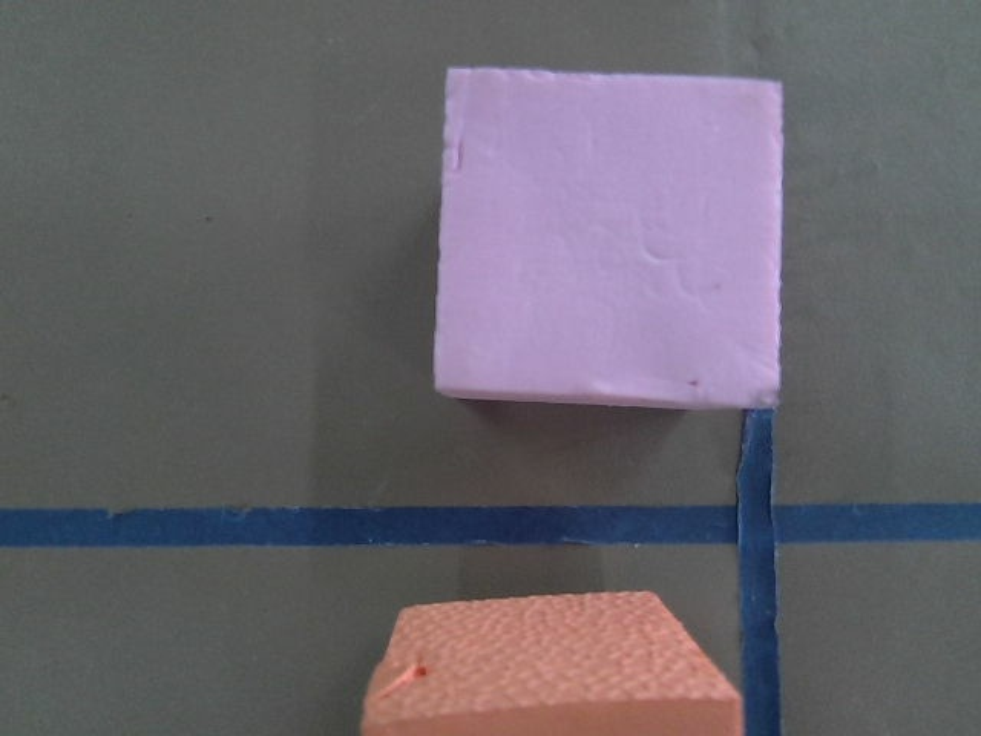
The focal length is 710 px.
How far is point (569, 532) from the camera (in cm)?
18.3
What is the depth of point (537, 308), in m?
0.128
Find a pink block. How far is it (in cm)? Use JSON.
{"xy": [610, 223], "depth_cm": 12.9}
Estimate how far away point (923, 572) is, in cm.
18.3
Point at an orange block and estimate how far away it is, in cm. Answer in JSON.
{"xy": [593, 663], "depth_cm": 12.2}
